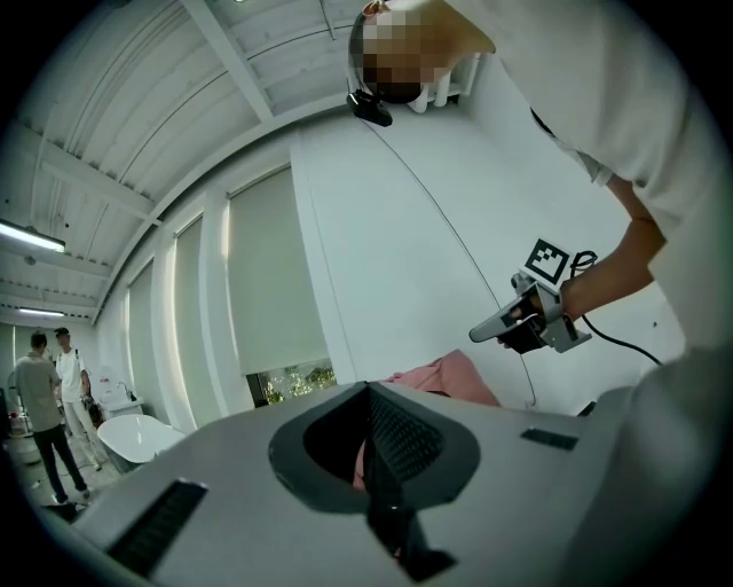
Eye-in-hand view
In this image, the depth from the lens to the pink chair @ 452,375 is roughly 66.1 cm.
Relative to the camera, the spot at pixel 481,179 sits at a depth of 88.0 cm.
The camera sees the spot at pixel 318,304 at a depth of 84.5 cm.
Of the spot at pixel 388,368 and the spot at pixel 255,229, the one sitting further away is the spot at pixel 255,229.
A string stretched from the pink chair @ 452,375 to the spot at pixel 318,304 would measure 70.4 cm.
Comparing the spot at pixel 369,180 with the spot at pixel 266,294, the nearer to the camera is the spot at pixel 369,180.
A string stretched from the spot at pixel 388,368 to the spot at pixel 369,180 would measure 107.7 cm.
